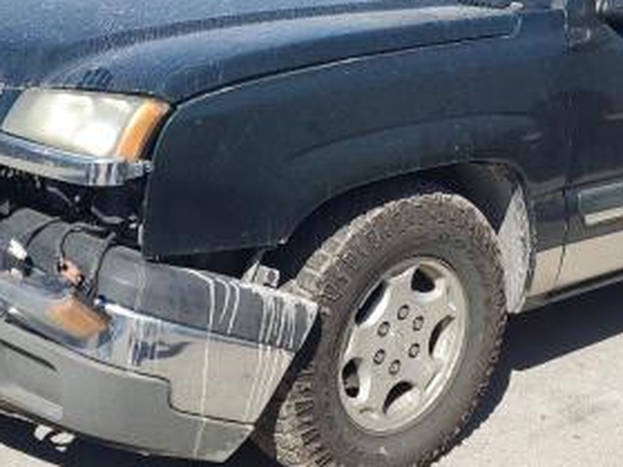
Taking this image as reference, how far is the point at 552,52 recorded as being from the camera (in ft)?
11.2

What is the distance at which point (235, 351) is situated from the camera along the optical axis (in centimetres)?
282

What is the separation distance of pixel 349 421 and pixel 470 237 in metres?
0.60

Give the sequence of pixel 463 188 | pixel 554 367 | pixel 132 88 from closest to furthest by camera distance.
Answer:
pixel 132 88
pixel 463 188
pixel 554 367

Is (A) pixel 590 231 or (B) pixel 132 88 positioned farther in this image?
(A) pixel 590 231

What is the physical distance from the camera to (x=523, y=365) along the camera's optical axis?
14.1ft

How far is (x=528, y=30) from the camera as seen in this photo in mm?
3365

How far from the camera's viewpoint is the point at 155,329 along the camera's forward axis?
2721 millimetres

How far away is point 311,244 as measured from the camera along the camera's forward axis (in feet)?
9.94

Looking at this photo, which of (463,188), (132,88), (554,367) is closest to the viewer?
(132,88)

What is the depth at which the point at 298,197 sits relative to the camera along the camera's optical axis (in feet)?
9.42

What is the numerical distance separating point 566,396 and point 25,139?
85.1 inches

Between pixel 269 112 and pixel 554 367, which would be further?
pixel 554 367

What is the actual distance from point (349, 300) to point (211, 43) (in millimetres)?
748

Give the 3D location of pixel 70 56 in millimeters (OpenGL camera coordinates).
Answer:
(-570, 421, -2819)

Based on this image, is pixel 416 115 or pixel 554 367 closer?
pixel 416 115

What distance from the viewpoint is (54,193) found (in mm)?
2954

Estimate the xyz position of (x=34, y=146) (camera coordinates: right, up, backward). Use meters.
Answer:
(-0.63, 0.20, -2.74)

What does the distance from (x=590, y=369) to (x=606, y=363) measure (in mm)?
99

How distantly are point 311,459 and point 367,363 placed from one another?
29cm

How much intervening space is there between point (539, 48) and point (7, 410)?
68.8 inches

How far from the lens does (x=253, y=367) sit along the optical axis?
2870 mm

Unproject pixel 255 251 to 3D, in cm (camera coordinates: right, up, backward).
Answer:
(-14, -4, -293)
